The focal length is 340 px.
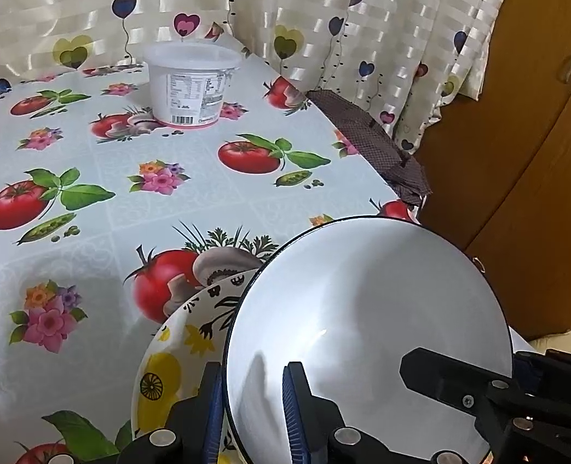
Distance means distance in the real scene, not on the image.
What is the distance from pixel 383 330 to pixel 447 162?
924 millimetres

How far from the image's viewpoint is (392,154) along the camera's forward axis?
0.702m

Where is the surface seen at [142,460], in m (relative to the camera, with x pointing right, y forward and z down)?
(-0.032, 0.058, 0.051)

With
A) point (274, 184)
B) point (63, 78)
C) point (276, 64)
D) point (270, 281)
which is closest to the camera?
point (270, 281)

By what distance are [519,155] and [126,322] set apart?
955 mm

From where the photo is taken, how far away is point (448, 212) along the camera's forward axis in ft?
3.179

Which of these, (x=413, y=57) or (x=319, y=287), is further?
(x=413, y=57)

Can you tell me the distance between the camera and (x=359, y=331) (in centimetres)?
16.2

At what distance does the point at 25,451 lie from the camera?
0.380ft

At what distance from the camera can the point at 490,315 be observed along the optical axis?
0.126 metres

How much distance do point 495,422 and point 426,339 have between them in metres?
0.071

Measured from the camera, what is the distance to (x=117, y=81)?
46.4 centimetres

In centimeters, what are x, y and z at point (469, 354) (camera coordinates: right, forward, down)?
(8.6, 13.1, 5.2)

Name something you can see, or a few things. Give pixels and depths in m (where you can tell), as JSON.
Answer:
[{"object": "white plastic tub", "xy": [193, 84], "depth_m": 0.339}, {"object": "white bowl", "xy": [363, 336], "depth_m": 0.162}, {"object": "tomato-print tablecloth", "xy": [78, 259], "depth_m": 0.218}, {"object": "flower-patterned plate", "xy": [199, 364]}]

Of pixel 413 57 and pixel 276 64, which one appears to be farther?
pixel 413 57

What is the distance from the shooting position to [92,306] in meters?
0.196

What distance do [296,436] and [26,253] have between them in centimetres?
24.8

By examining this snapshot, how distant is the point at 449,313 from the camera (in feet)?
0.464
